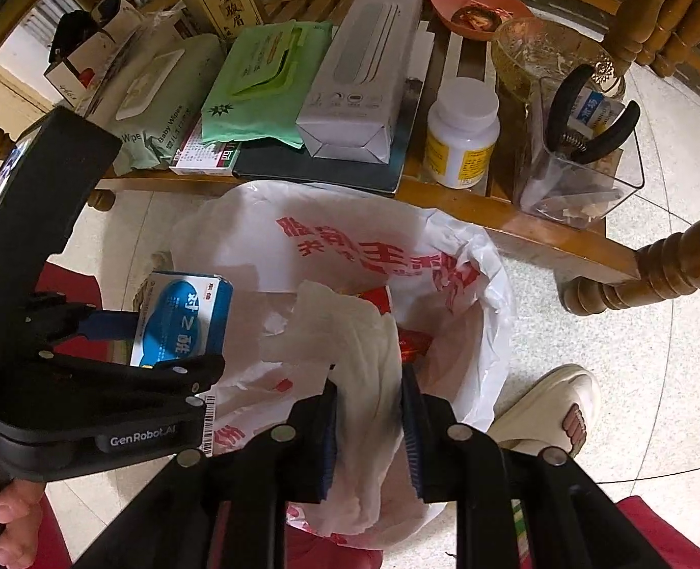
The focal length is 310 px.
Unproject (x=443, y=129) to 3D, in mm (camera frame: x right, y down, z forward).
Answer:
(58, -99, 175)

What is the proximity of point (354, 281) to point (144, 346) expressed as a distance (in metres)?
0.216

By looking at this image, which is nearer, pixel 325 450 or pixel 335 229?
pixel 325 450

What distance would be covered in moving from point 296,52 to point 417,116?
0.413 ft

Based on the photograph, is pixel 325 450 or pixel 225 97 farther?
pixel 225 97

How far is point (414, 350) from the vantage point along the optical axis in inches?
12.78

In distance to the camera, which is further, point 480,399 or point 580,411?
point 580,411

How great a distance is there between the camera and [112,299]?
1.660 ft

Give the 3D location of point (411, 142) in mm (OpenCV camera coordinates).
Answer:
(50, -121, 244)

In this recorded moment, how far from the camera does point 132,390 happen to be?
0.307 feet

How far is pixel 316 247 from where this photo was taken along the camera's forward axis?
0.945 ft

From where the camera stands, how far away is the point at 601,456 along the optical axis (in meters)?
0.307

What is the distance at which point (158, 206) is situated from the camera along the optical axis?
510mm

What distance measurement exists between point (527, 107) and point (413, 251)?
0.652 ft

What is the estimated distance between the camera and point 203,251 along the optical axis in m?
0.216

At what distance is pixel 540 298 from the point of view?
0.368 meters

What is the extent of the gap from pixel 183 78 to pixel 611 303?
525 mm

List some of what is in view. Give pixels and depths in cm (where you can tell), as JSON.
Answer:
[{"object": "pale tiled floor", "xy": [653, 379]}, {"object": "crumpled white paper tissue", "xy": [368, 369], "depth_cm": 10.8}, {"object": "yellow label", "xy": [475, 165], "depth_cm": 20.0}, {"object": "clear plastic holder", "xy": [582, 175]}, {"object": "low wooden shelf", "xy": [536, 221], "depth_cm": 22.2}]
